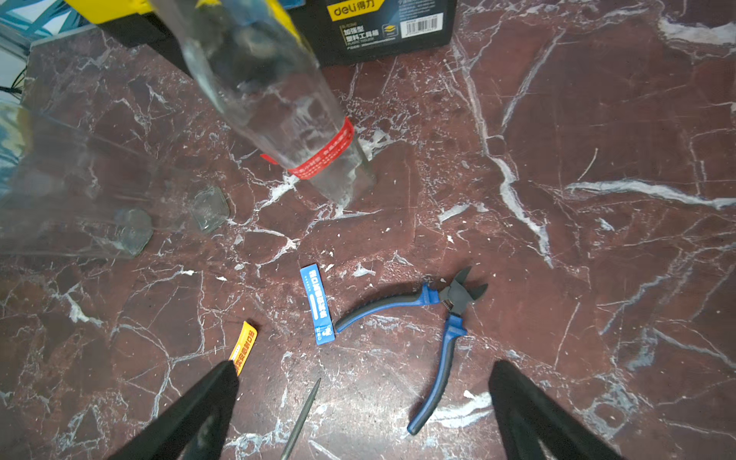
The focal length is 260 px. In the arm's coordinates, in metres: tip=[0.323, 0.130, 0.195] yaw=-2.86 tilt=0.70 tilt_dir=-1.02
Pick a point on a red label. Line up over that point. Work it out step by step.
Red label: at (326, 153)
Going straight down, the gripper lands at: (401, 317)
Error right in the image ≈ -0.037 m
Error up in the image ≈ 0.112 m
Image right, in the arm's axes = (cos(yaw), sin(yaw)) = (cos(-2.86), sin(-2.86)) = (-0.961, -0.278)
Image up, in the arm's axes = (-sin(yaw), cos(yaw)) = (0.278, -0.961)
Move = error right · image right + error up · image up = -0.037 · (-0.961, -0.278) + 0.112 · (0.278, -0.961) = (0.067, -0.097) m
New position = tip + move = (0.323, 0.130) + (0.067, -0.097) = (0.390, 0.033) m
Distance to move = √(0.067² + (-0.097)²) = 0.118 m
Lined up before the move (within 0.02 m)? 0.118 ≥ 0.02, so no
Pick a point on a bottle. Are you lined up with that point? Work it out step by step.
Bottle: at (271, 91)
Going straight down, the gripper lands at: (401, 317)
Error right in the image ≈ -0.044 m
Error up in the image ≈ 0.113 m
Image right, in the arm's axes = (cos(yaw), sin(yaw)) = (cos(-2.86), sin(-2.86)) = (-0.961, -0.278)
Image up, in the arm's axes = (-sin(yaw), cos(yaw)) = (0.278, -0.961)
Move = error right · image right + error up · image up = -0.044 · (-0.961, -0.278) + 0.113 · (0.278, -0.961) = (0.074, -0.096) m
New position = tip + move = (0.323, 0.130) + (0.074, -0.096) = (0.397, 0.034) m
Distance to move = √(0.074² + (-0.096)²) = 0.121 m
Lined up (within 0.02 m)? 0.121 ≥ 0.02, so no
